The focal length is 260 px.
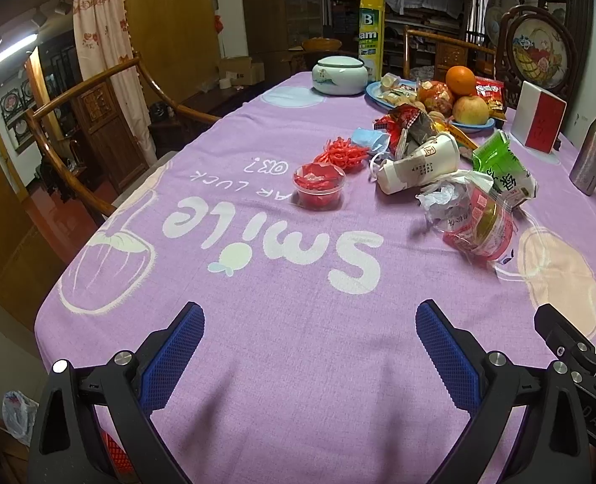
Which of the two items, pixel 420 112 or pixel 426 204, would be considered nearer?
pixel 426 204

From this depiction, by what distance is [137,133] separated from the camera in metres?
1.440

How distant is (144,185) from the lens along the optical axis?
0.321m

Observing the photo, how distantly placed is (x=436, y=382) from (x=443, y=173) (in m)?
0.203

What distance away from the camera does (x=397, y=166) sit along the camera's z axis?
238mm

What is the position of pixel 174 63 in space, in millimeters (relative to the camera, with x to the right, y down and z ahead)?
(-1016, -1408, 1548)

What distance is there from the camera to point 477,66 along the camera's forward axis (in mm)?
1871

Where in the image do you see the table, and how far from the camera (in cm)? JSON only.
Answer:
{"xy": [267, 382], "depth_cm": 16.1}

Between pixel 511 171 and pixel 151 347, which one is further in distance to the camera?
pixel 511 171

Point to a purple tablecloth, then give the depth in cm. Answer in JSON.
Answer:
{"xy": [267, 222], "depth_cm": 26.5}

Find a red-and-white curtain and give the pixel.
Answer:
[103,33]

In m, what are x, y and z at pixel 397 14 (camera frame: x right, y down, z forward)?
(1.774, -4.145, 3.098)

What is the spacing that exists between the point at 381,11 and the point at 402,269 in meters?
0.629

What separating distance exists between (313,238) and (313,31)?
136.25 inches

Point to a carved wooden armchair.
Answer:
(95, 129)

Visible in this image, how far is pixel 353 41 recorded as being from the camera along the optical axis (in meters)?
2.801

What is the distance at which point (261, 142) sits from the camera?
15.09 inches

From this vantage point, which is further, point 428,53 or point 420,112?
point 428,53

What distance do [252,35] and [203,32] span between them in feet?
1.514

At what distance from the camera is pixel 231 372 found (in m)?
0.166

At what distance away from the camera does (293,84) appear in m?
0.618
